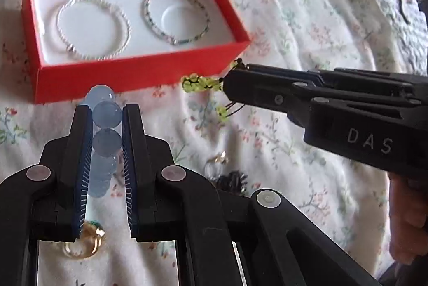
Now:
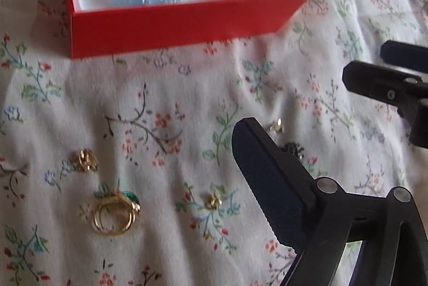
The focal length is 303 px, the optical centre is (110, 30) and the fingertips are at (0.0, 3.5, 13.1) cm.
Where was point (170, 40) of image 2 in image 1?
[122, 86]
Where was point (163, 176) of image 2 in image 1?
[122, 206]
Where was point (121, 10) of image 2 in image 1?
[78, 64]
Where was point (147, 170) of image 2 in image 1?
[107, 201]
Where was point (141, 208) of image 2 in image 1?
[105, 234]
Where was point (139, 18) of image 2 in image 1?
[94, 70]
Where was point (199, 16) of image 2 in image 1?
[147, 66]
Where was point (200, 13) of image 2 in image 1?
[148, 64]
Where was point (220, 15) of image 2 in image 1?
[166, 64]
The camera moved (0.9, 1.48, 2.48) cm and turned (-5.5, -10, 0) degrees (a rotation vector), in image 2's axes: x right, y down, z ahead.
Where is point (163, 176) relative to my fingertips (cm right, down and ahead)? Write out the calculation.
Same point in image 1: (122, 206)
Lens distortion: too large to triangulate
Depth by eye ~ 17.7 cm
Right of the camera ~ 3.4 cm
Down from the camera ~ 9.4 cm
Offset = (right, down, depth) - fingertips = (3.4, 9.4, 17.7) - (0.0, 3.5, 13.1) = (3.4, 5.9, 4.6) cm
Between the fingers? no
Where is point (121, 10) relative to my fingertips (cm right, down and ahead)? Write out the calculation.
Same point in image 1: (78, 64)
Lens distortion: small
With the camera's turn undone = (78, 64) rotated by (5.5, 10, 0) degrees = (131, 35)
Parallax in y = 35 - 10 = 25 px
Pixels from centre = 35 - 30 = 5 px
Depth = (focal length * move down - pixels from centre * move ahead) / parallax = (303 * 1.48 - 5 * 2.48) / 25 = (448.44 - 12.4) / 25 = 436.04 / 25 = 17.4 cm
Right of the camera = (x - centre x) * depth / focal length = (121 - 110) * 17.4 / 303 = 0.6 cm
Down from the camera = (y - centre y) * depth / focal length = (10 - 30) * 17.4 / 303 = -1.1 cm
Offset = (right, down, depth) - fingertips = (0.6, -1.1, 17.4) - (0.0, 3.5, 13.1) = (0.6, -4.6, 4.3) cm
Between the fingers? no
